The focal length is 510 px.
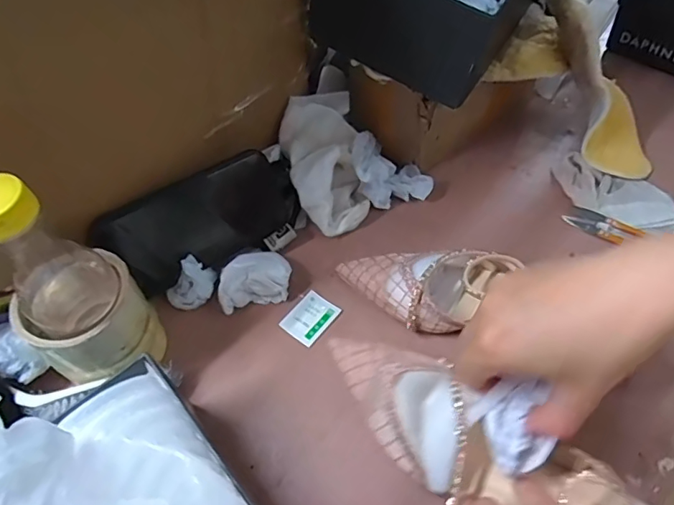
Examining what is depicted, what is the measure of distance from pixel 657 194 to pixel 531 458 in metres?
0.325

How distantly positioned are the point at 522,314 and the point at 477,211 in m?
0.264

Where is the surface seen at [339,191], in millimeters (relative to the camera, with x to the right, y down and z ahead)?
(3, -60, 512)

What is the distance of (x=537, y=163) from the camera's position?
1.778 feet

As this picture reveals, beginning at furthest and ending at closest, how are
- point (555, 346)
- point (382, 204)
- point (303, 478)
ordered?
point (382, 204)
point (303, 478)
point (555, 346)

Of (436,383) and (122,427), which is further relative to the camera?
(436,383)

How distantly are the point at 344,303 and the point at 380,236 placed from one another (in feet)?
0.283

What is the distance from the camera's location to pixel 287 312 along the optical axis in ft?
1.490

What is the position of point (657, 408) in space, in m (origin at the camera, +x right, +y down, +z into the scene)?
(0.233, 0.114, 0.374)

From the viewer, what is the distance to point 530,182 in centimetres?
52.7

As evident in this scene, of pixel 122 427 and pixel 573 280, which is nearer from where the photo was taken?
pixel 573 280

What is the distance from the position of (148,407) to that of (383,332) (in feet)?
0.665

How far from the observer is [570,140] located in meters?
0.551

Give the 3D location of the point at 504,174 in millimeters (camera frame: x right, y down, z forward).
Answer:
(176, -81, 537)

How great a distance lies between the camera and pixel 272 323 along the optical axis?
1.469ft

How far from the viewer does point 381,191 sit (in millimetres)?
502

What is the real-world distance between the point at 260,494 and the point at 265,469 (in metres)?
0.017

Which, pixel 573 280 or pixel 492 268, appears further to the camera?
pixel 492 268

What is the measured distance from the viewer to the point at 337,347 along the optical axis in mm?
392

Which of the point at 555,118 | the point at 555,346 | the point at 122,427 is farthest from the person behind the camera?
the point at 555,118

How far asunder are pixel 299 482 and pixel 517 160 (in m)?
0.389

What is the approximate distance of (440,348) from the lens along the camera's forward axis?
1.387ft

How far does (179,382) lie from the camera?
15.98 inches
